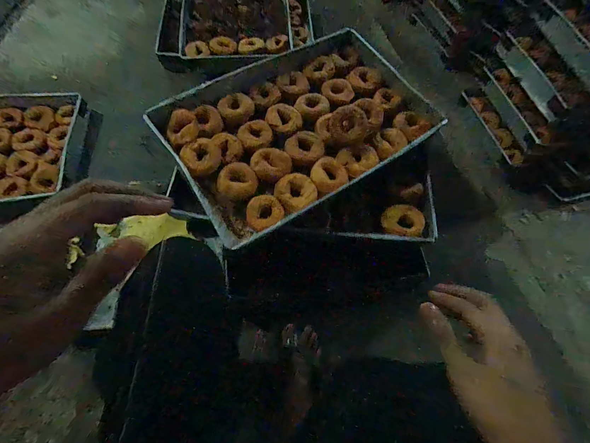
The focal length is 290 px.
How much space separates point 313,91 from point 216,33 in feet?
2.08

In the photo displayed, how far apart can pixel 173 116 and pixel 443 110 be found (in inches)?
41.01

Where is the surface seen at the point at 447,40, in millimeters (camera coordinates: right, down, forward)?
(588, -695, 1098)

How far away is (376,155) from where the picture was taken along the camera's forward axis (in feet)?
2.22

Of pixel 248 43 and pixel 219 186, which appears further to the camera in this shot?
pixel 248 43

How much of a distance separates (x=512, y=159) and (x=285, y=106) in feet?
2.74

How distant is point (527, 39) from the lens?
2.931 ft

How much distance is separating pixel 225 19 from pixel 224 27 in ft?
0.09

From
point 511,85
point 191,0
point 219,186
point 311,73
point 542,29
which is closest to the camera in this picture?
point 219,186

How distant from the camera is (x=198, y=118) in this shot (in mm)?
672

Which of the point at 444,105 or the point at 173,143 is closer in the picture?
the point at 173,143

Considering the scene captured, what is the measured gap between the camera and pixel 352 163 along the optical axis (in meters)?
0.67

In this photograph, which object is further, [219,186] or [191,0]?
[191,0]

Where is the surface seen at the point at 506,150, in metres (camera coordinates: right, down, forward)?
(0.749, -0.251, 1.010)

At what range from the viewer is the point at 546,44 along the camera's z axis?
33.48 inches

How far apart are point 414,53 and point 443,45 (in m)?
0.11

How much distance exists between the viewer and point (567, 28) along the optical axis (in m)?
0.80

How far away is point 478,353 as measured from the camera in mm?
255

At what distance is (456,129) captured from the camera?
1.16 metres

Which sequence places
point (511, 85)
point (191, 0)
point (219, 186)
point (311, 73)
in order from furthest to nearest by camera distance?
1. point (191, 0)
2. point (511, 85)
3. point (311, 73)
4. point (219, 186)

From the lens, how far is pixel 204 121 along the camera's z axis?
676 millimetres

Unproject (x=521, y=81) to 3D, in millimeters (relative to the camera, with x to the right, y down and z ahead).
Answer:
(739, -457, 929)

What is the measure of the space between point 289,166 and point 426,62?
35.83 inches
